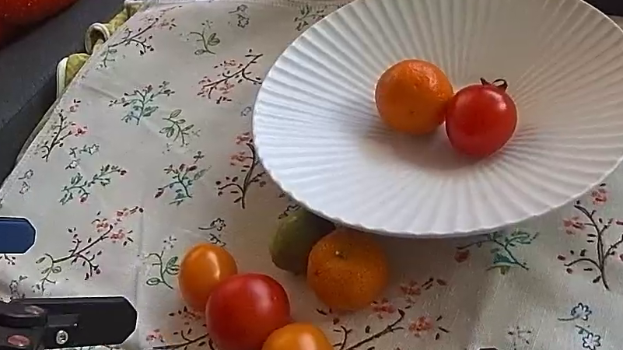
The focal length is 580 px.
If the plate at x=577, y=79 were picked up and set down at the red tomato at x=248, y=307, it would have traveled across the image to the left.
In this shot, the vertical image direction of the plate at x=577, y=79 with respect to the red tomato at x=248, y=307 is up.
